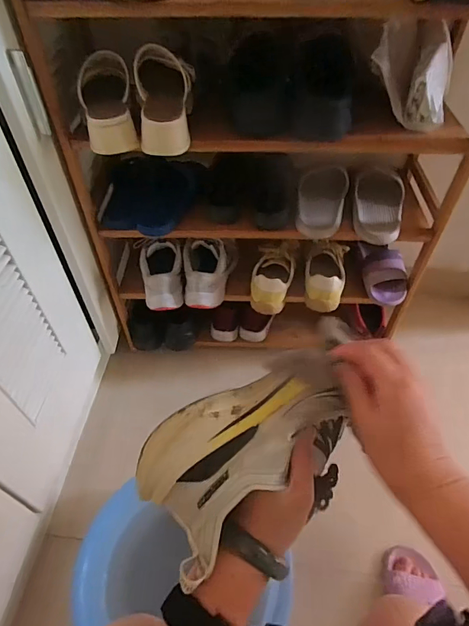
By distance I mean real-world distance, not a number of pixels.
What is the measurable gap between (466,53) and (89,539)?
3.579ft

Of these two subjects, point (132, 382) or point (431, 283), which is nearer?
point (132, 382)

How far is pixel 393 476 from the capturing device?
310 millimetres

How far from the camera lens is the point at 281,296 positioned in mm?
861

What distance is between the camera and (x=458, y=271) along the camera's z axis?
117.2 centimetres

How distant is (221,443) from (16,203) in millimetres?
512

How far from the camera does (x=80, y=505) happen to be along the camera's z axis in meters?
0.908

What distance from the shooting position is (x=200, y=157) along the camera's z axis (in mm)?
862

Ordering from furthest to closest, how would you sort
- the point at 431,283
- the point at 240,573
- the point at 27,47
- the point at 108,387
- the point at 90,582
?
1. the point at 431,283
2. the point at 108,387
3. the point at 90,582
4. the point at 27,47
5. the point at 240,573

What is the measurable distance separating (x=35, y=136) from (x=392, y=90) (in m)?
0.564

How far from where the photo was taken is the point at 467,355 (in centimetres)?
117.3

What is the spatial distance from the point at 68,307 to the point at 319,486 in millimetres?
628

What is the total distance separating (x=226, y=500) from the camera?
0.308 metres

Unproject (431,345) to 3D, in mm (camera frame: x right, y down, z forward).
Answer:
(595, 99, 1215)

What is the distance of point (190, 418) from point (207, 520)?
77mm

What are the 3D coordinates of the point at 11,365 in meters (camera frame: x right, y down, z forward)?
(-0.350, 0.082, 0.632)

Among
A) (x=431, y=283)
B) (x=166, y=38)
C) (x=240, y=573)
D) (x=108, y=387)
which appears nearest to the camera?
(x=240, y=573)

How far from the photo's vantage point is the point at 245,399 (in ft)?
1.176

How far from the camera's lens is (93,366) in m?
0.967

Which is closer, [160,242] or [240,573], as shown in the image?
[240,573]

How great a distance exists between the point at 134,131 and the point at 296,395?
0.492 m

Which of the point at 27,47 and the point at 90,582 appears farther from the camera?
the point at 90,582

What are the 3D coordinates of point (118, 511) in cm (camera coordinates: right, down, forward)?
(-22.5, 38.3, 77.9)
